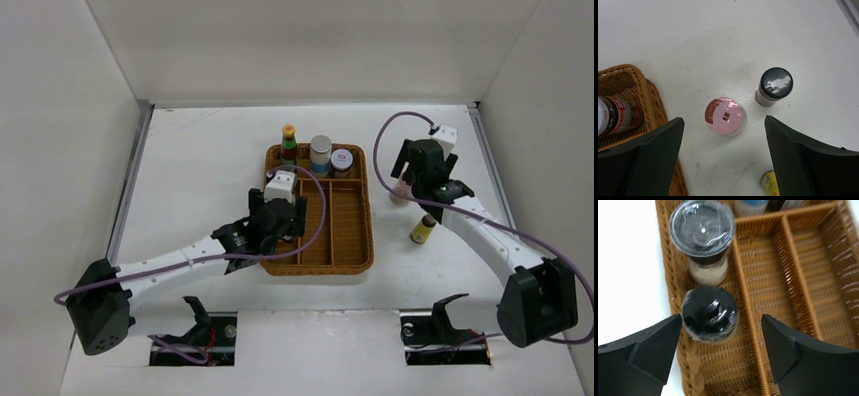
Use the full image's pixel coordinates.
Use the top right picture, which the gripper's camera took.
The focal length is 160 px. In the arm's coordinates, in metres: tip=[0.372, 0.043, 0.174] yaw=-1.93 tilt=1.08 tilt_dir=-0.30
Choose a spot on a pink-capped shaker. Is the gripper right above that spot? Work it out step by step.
Pink-capped shaker: at (724, 115)
Spot straight below the gripper: (729, 123)
Gap right in the image ~ -0.006 m
Gap up in the image ~ 0.008 m
Image right, in the arm's axes = (cos(yaw), sin(yaw)) = (cos(-1.93), sin(-1.93)) = (-0.352, -0.936)
Image up, in the arm's axes = (-sin(yaw), cos(yaw)) = (0.936, -0.352)
Move = gap right * image right + gap up * image up = -0.006 * (-0.352, -0.936) + 0.008 * (0.936, -0.352) = (0.010, 0.003) m
Goal = tip + move = (0.372, 0.043) + (0.010, 0.003) = (0.382, 0.046) m
Length of the move = sqrt(0.010**2 + 0.003**2) = 0.010 m
Lined up (within 0.02 m)? 0.010 < 0.02, so yes
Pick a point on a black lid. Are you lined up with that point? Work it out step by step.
Black lid: at (774, 86)
Spot straight below the gripper: (729, 123)
Gap right in the image ~ 0.057 m
Gap up in the image ~ 0.045 m
Image right, in the arm's axes = (cos(yaw), sin(yaw)) = (cos(-1.93), sin(-1.93)) = (-0.352, -0.936)
Image up, in the arm's axes = (-sin(yaw), cos(yaw)) = (0.936, -0.352)
Move = gap right * image right + gap up * image up = 0.057 * (-0.352, -0.936) + 0.045 * (0.936, -0.352) = (0.022, -0.069) m
Goal = tip + move = (0.372, 0.043) + (0.022, -0.069) = (0.394, -0.026) m
Length of the move = sqrt(0.022**2 + (-0.069)**2) = 0.072 m
Lined up (within 0.02 m)? 0.072 >= 0.02, so no
